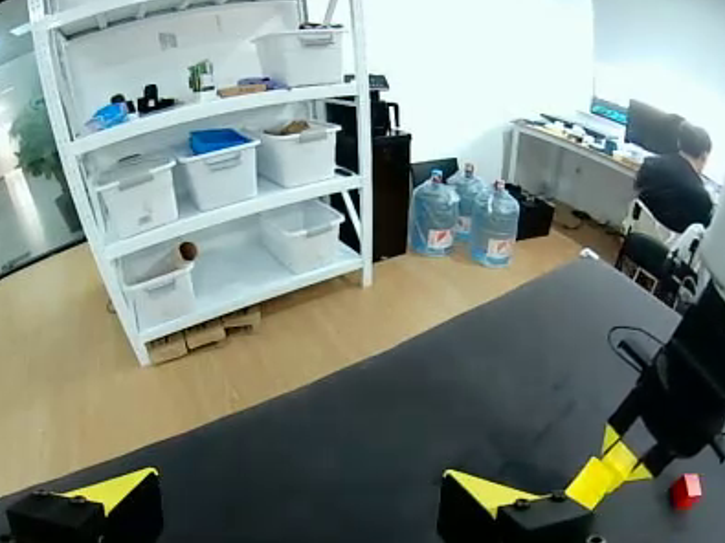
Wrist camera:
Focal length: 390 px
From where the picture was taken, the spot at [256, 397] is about 1.270 m away.
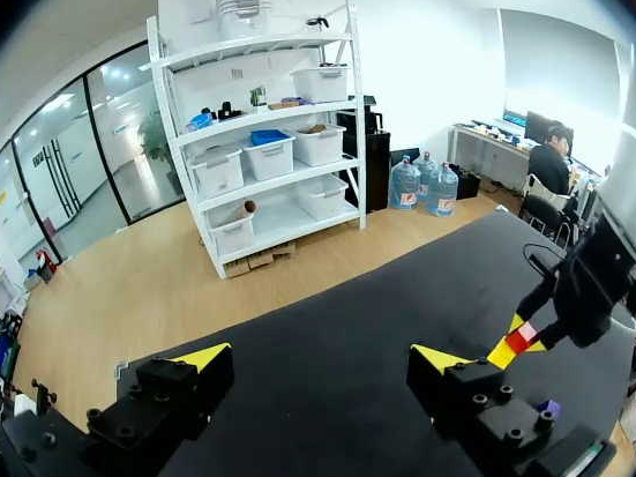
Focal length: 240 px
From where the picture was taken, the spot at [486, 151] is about 2.229 m away.
